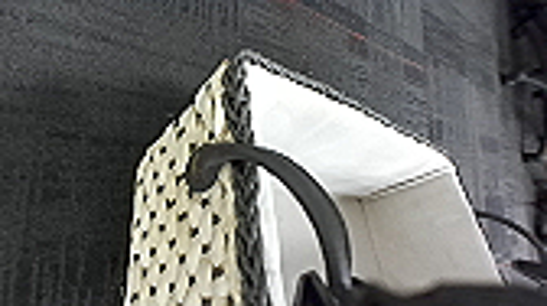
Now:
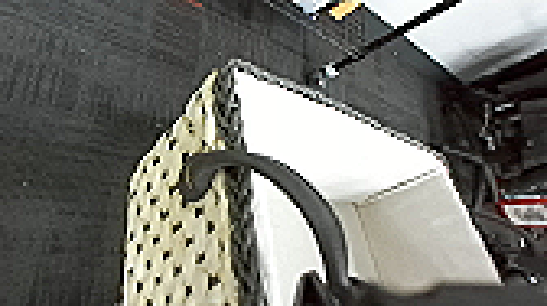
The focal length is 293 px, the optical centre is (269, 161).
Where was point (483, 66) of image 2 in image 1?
out of view
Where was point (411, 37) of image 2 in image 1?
out of view
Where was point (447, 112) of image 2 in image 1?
[517, 34]
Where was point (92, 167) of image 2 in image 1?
[99, 64]
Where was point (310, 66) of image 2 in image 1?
out of view
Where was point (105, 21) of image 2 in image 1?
out of view
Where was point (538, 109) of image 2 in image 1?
out of view
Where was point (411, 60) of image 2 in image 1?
out of view
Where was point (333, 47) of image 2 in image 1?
out of view
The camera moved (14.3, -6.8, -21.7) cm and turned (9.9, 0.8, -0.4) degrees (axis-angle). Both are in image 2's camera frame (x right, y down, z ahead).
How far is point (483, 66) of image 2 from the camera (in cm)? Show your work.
In image 1: out of view, so can't triangulate
Depth ≈ 159.8 cm
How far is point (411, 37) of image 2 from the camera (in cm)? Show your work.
In image 1: out of view, so can't triangulate
Depth ≈ 142.6 cm
